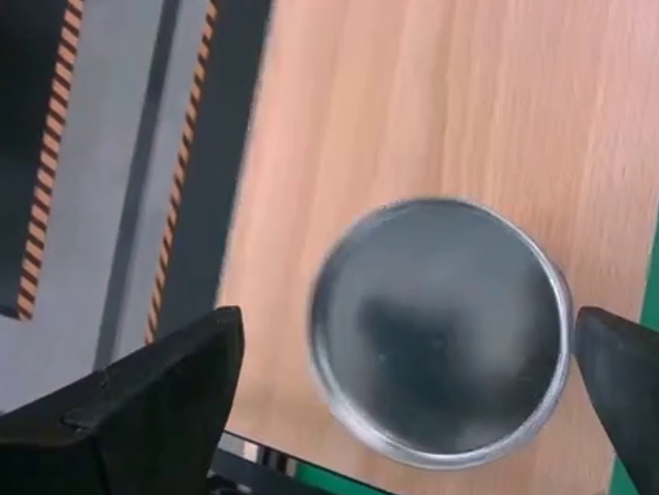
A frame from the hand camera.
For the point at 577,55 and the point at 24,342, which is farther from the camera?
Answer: The point at 24,342 is further away.
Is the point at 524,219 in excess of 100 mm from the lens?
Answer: Yes
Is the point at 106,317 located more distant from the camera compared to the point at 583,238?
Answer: Yes
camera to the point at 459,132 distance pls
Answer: It's roughly 223 mm from the lens.
